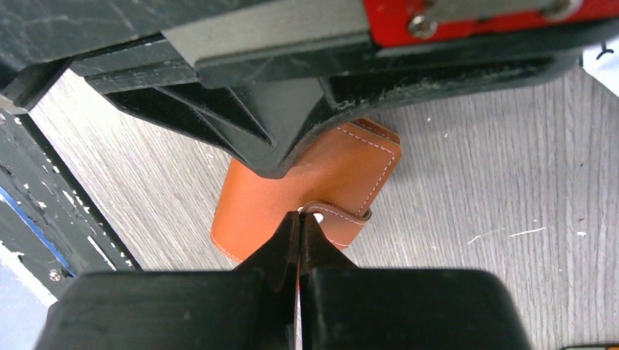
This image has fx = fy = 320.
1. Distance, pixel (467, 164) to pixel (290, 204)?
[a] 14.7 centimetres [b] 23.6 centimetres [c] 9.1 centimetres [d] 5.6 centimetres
c
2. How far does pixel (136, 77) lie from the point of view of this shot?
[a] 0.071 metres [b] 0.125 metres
a
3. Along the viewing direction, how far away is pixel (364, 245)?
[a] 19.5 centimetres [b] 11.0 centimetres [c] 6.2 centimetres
a
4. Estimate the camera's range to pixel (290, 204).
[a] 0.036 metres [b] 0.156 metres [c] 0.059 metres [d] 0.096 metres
b
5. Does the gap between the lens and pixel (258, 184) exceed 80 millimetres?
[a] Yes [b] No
a
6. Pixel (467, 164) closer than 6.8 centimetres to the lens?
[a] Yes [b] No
b
